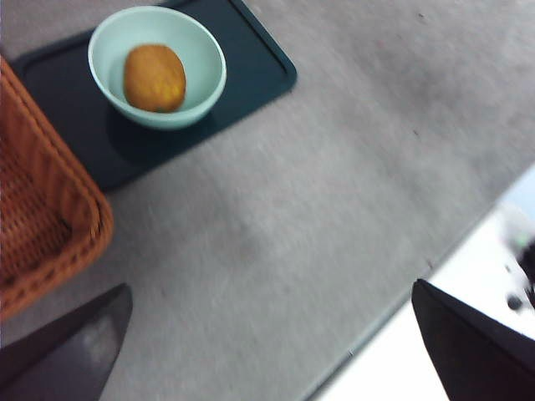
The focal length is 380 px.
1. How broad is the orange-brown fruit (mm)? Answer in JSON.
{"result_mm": 57}
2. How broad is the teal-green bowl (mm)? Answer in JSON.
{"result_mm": 127}
